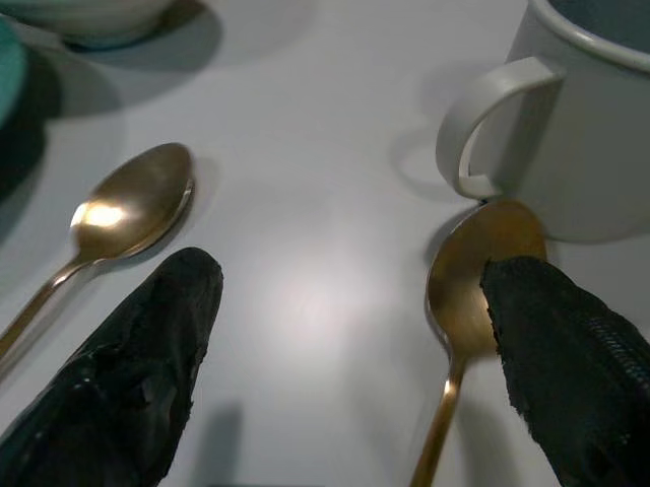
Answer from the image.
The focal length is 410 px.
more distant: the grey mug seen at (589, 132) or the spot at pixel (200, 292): the grey mug seen at (589, 132)
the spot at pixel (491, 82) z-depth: 12.9 cm
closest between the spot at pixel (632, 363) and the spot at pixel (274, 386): the spot at pixel (632, 363)
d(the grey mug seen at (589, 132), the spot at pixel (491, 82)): 3.3 cm
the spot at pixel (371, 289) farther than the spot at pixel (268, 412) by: 2.7 cm
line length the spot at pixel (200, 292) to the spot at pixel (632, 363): 7.8 cm
